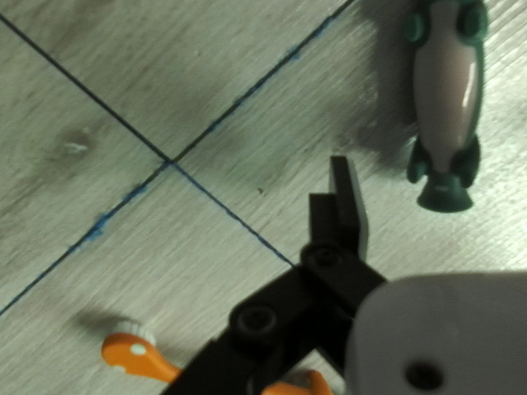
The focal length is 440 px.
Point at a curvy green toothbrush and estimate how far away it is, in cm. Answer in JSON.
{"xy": [446, 28], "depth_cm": 14.8}
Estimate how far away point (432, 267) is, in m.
0.209
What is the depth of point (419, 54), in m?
0.156
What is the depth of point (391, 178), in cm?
18.2
